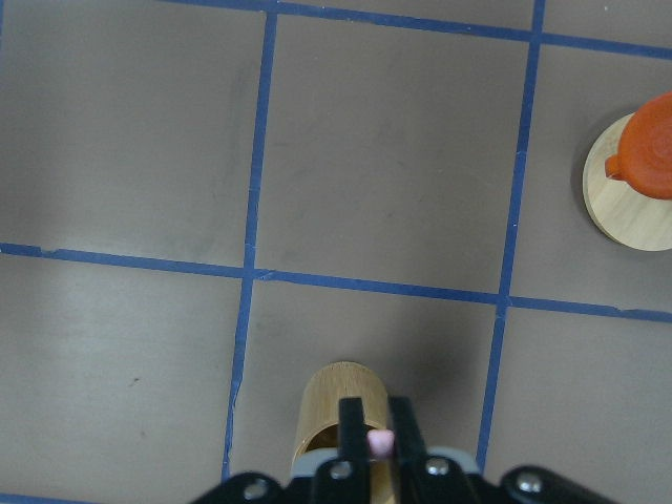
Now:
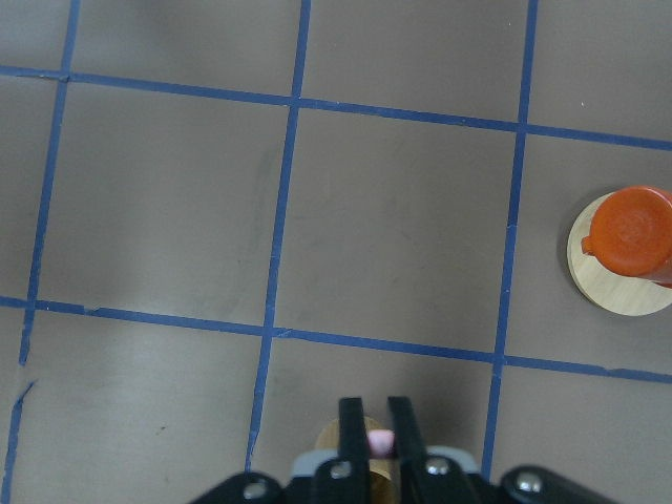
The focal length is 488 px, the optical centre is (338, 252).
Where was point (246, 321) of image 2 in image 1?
[223, 262]
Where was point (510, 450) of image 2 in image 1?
[512, 402]
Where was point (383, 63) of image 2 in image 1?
out of view
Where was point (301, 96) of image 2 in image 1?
[280, 0]
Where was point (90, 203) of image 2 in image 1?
[40, 129]
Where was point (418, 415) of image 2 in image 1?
[414, 361]
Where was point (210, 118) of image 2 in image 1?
[174, 27]
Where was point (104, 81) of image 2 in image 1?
out of view
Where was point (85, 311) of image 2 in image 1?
[42, 253]
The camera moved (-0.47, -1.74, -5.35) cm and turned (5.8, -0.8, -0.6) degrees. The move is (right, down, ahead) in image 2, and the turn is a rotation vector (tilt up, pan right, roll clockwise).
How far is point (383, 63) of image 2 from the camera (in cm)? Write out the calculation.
Match in image 1: out of view, so can't triangulate
Estimated depth ≈ 50.3 cm
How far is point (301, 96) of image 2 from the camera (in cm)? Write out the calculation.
Match in image 1: (280, 0)
Lens distortion: small
Corrected for the turn = (280, 0) rotated by (-5.8, 0.8, 0.6) degrees = (292, 59)
Shift in y = 59 − 96 = -37 px
Pixels from centre = 59 − 252 = -193 px
Depth = (focal length × move down − pixels from centre × move ahead) / shift = (488 × (-1.74) − (-193) × (-5.35)) / (-37) = (-849.12 − 1032.55) / (-37) = -1881.67 / (-37) = 50.9 cm
